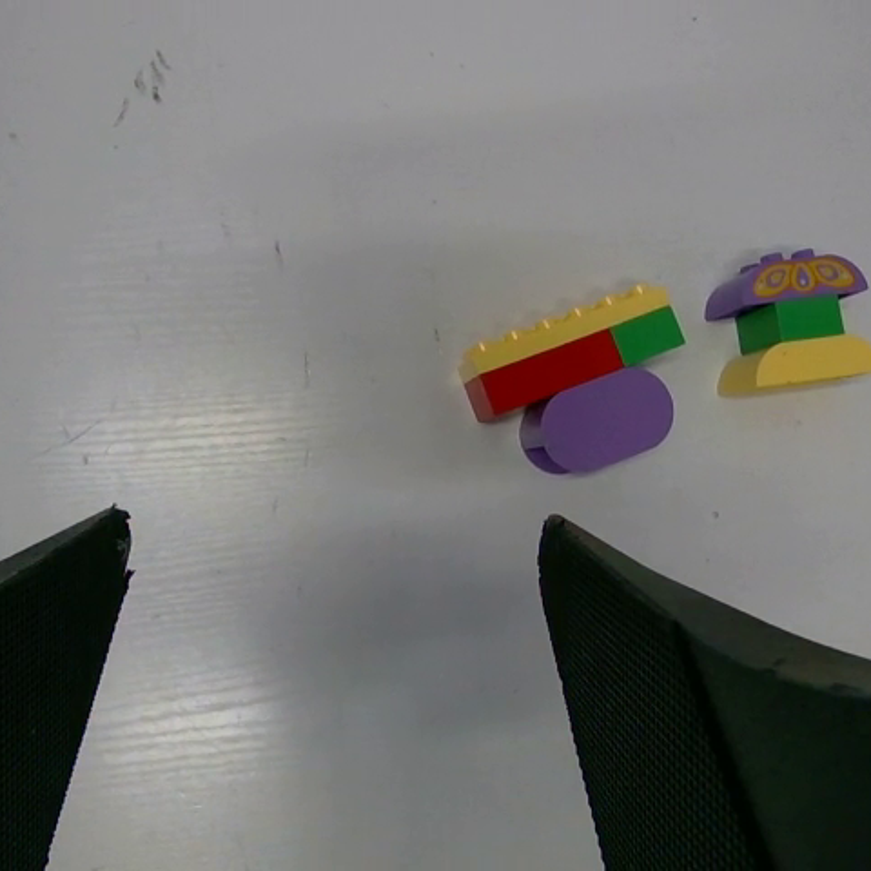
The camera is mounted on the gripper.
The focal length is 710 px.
### Looking at this image, which object is farther from the gripper's fingertips: the green brick at (648, 334) or the yellow lego brick at (806, 362)?
[A] the green brick
[B] the yellow lego brick
[B] the yellow lego brick

### Is the green plastic block at (770, 325) situated to the left of the gripper?
[A] No
[B] Yes
[A] No

